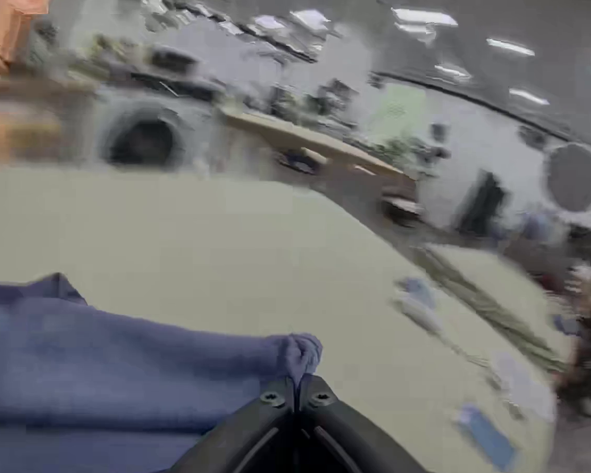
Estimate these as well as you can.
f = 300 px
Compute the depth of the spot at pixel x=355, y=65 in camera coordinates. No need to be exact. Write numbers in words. Six hundred sixteen centimetres.
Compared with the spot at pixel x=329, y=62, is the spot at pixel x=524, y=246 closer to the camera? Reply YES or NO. YES.
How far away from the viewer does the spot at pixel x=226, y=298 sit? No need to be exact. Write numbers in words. Forty-three centimetres.
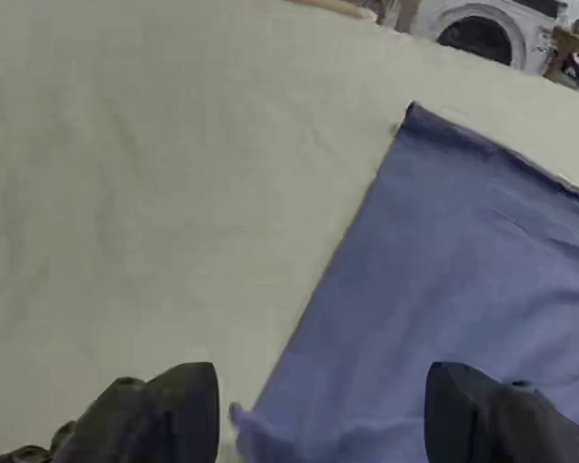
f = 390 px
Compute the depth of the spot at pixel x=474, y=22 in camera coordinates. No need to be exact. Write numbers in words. One hundred thirty-one centimetres.
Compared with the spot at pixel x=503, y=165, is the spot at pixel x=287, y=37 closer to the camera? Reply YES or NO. NO.
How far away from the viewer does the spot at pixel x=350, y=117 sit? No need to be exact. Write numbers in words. Forty-three centimetres.
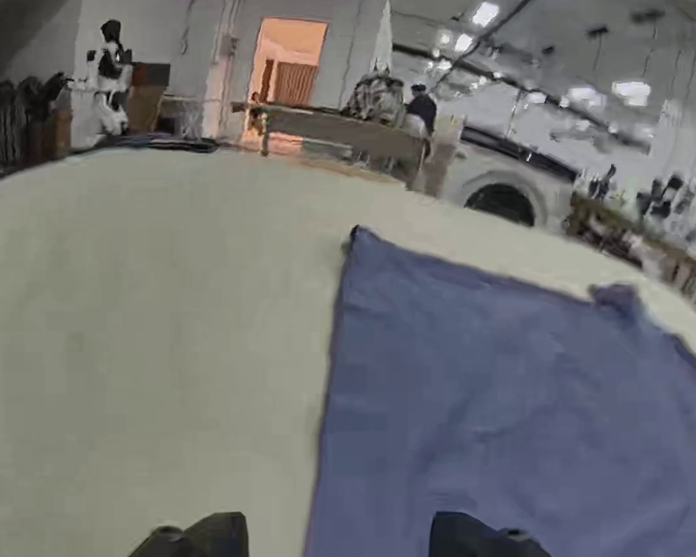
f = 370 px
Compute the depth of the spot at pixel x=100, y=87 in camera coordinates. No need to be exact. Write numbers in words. Two hundred seventy-five centimetres.
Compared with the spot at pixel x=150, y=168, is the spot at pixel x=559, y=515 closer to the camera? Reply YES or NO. YES.
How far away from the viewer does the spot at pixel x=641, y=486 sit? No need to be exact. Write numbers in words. Twenty centimetres.
